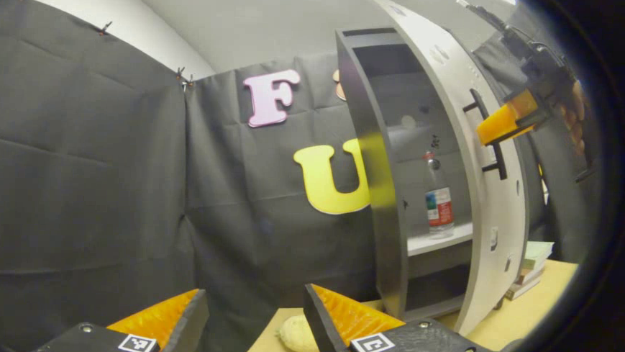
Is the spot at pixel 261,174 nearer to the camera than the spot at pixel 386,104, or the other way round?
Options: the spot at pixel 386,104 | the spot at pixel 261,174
the spot at pixel 386,104
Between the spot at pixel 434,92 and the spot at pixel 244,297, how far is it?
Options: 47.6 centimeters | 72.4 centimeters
72.4 centimeters
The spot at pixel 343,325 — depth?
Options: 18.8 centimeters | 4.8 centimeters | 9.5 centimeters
9.5 centimeters
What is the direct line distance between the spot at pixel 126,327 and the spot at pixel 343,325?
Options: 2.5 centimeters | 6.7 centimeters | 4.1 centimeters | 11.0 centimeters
11.0 centimeters
